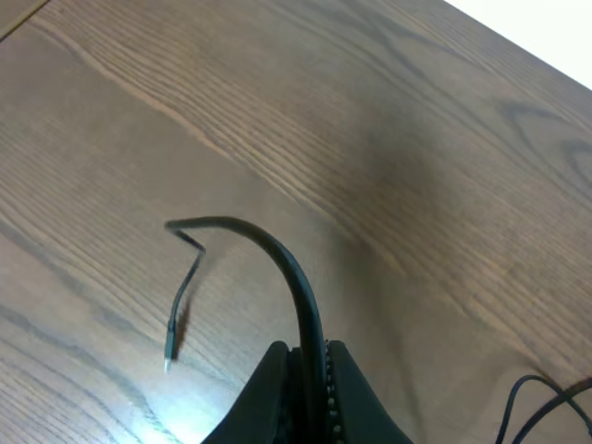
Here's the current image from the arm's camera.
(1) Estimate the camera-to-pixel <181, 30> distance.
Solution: 48.1 cm
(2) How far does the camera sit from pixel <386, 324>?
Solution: 40.1 cm
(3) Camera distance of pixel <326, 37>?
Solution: 49.3 cm
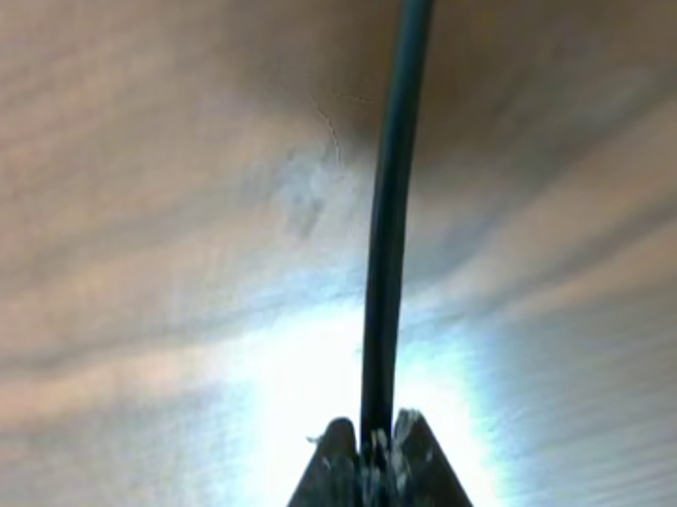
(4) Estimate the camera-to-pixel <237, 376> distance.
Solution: 16.3 cm
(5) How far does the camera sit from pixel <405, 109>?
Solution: 13.5 cm
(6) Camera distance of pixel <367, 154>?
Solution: 14.2 cm
